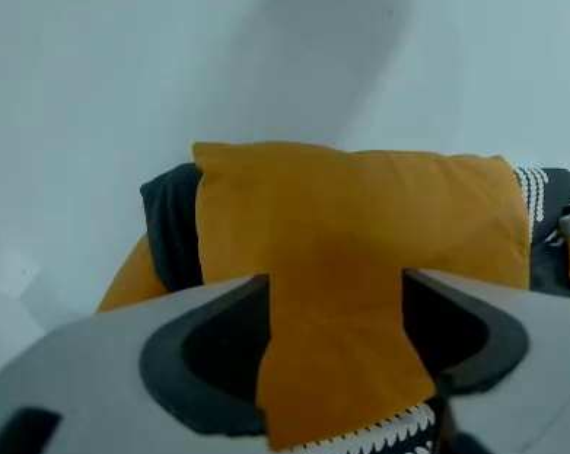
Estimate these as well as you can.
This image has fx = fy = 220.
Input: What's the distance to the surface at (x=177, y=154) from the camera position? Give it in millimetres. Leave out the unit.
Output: 320
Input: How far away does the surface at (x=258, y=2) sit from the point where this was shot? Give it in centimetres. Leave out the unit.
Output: 20.5
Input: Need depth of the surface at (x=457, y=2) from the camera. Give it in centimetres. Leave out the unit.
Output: 18.7
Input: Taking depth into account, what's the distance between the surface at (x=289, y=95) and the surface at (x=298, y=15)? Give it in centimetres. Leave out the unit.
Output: 12.2
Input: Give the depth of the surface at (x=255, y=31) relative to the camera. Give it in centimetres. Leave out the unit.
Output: 23.0
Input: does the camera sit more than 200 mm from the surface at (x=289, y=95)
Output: Yes.
